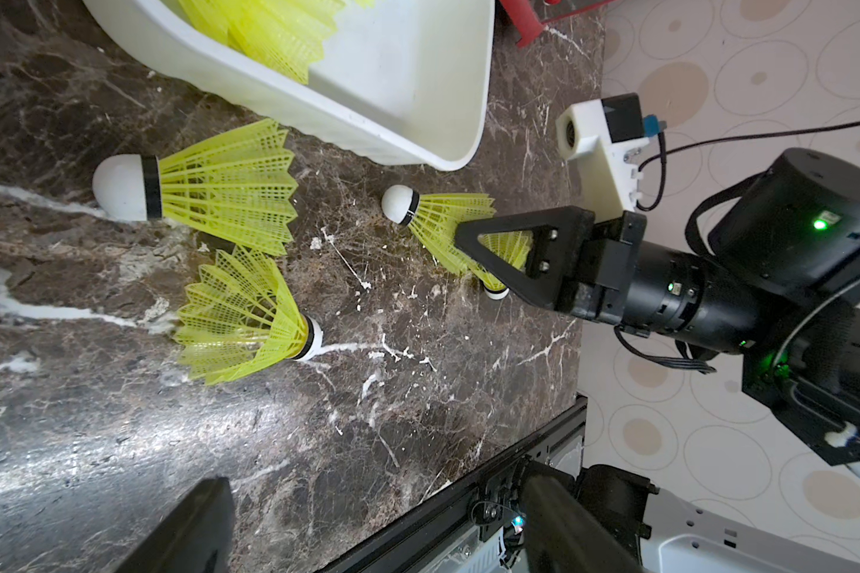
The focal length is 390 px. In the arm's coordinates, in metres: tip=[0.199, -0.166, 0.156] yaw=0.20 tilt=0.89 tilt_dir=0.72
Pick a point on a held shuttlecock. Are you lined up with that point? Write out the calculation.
Held shuttlecock: pixel (432, 213)
Going straight down, the gripper lands at: (159, 366)
Gap right in the image ≈ 0.173 m
Gap up in the image ≈ 0.077 m
Image right, in the arm's axes = (cos(yaw), sin(yaw)) = (cos(0.20), sin(0.20)) = (0.980, 0.199)
Image up, in the arm's axes = (-sin(yaw), cos(yaw)) = (-0.199, 0.980)
Move = gap right * image right + gap up * image up = 0.173 * (0.980, 0.199) + 0.077 * (-0.199, 0.980) = (0.154, 0.110) m
New position = tip + move = (0.199, -0.166) + (0.154, 0.110) = (0.353, -0.056) m
Distance to move = sqrt(0.154^2 + 0.110^2) = 0.189 m
Lined up (within 0.02 m)? 0.189 >= 0.02, so no
